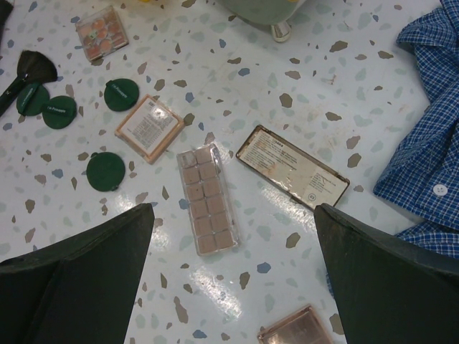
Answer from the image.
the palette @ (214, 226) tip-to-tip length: 0.125 metres
